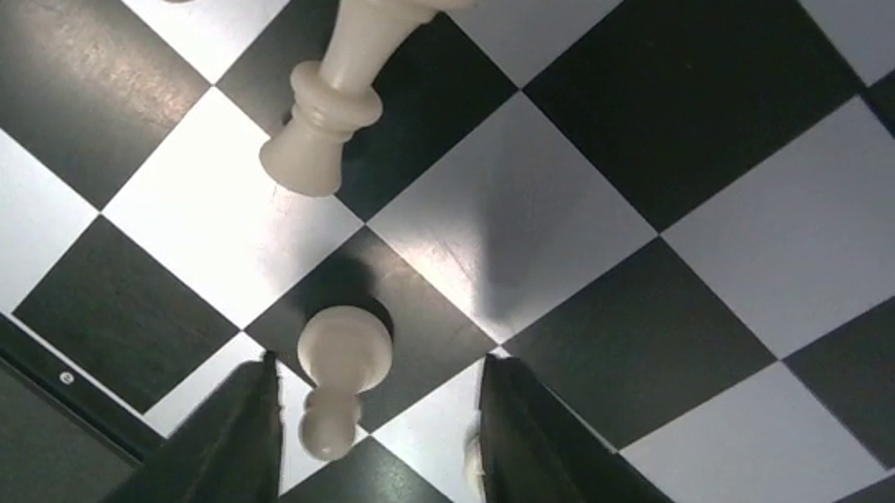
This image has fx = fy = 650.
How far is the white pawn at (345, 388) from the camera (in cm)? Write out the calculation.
Actual size ≈ 2.3 cm
Opposite edges: (345, 306), (345, 452)
Apparent size = 452 - 306 = 146 px
Distance = focal length · actual size / apparent size = 650 · 2.3 / 146 = 10.2 cm
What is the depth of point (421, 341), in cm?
11.0
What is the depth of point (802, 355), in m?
0.102
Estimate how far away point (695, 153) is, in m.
0.091
